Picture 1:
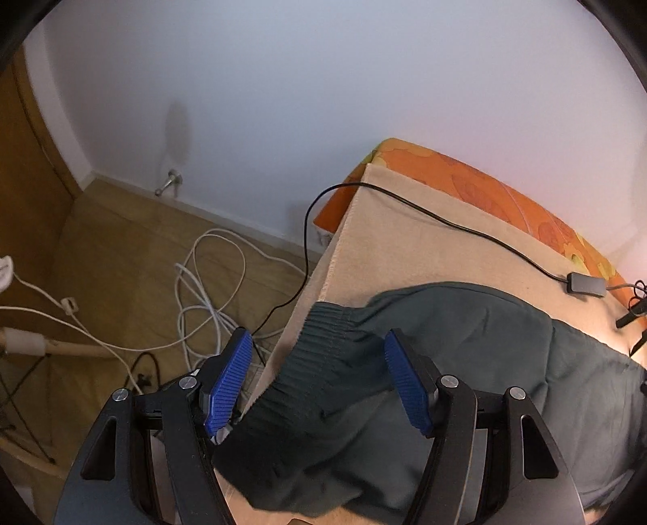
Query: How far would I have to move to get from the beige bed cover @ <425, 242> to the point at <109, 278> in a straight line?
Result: 0.762 meters
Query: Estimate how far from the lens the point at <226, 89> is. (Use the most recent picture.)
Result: 0.276 meters
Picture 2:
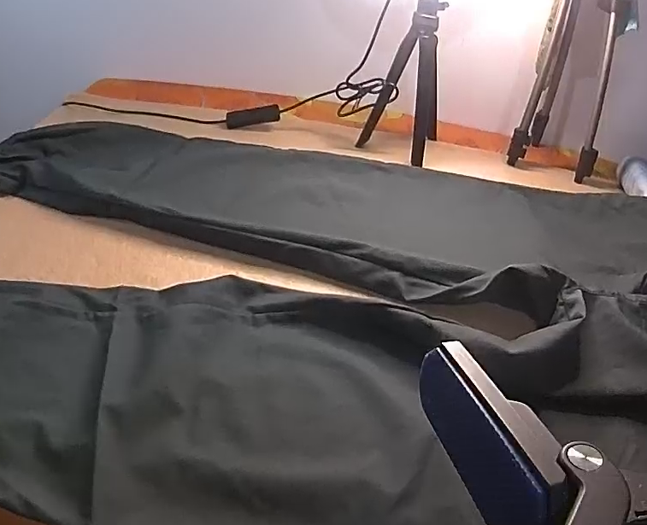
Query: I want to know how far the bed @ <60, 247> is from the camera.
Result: 0.416 meters
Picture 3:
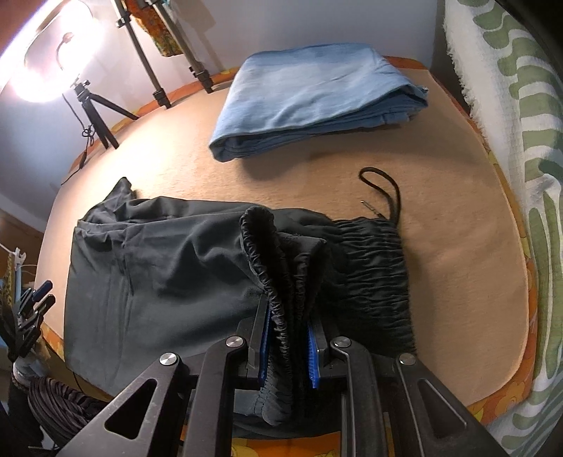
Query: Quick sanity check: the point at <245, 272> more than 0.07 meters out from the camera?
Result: Yes
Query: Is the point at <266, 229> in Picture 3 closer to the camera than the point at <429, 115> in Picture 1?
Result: Yes
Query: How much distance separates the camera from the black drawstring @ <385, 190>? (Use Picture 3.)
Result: 0.192 meters
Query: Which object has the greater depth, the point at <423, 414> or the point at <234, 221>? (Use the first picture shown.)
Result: The point at <234, 221>
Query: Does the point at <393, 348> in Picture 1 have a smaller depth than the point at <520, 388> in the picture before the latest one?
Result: Yes
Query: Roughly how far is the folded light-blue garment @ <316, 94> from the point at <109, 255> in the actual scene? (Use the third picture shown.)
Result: 0.311 meters
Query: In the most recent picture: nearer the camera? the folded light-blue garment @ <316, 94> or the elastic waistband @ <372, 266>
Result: The elastic waistband
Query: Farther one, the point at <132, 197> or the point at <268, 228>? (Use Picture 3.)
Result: The point at <132, 197>
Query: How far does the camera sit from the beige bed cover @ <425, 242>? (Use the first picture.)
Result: 0.168 meters
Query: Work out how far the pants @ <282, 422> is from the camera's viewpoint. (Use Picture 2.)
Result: 0.322 meters
